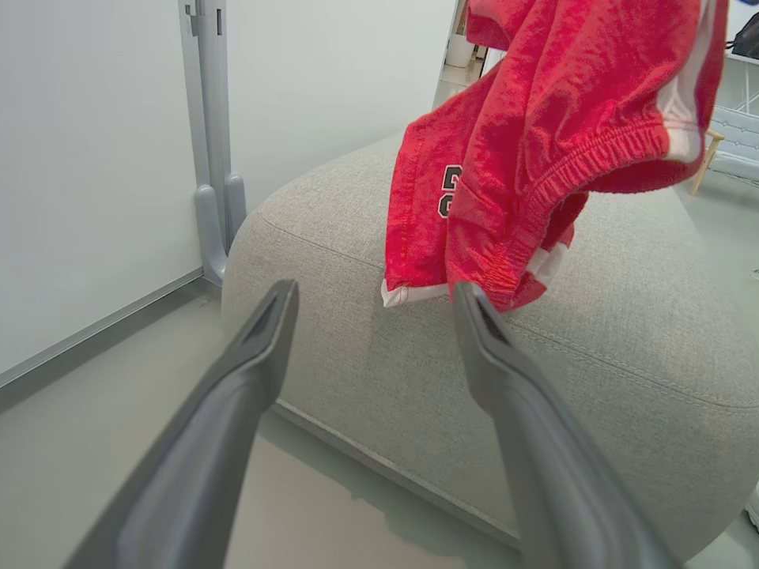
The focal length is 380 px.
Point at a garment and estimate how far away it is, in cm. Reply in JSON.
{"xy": [579, 121], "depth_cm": 17.8}
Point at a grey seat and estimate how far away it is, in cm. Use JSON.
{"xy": [636, 337], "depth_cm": 30.8}
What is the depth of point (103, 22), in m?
0.435
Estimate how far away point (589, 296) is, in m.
0.332
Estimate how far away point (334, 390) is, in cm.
40.4
